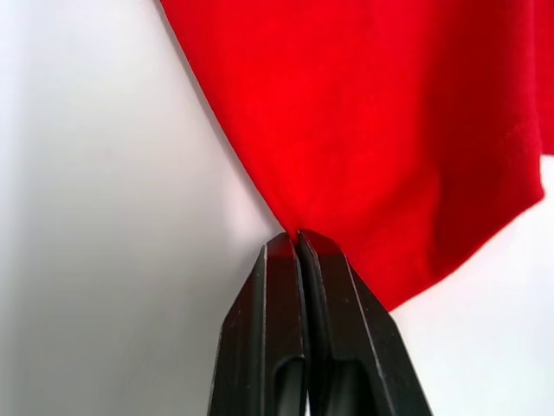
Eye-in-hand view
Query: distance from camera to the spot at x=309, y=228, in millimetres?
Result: 99 mm
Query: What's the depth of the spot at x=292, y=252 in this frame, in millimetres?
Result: 79 mm
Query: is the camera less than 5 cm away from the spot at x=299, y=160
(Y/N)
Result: N
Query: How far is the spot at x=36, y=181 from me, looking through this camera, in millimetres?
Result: 89 mm
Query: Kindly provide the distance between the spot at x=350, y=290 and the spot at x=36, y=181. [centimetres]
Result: 8.5 cm
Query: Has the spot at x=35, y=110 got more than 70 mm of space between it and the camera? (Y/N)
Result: Y
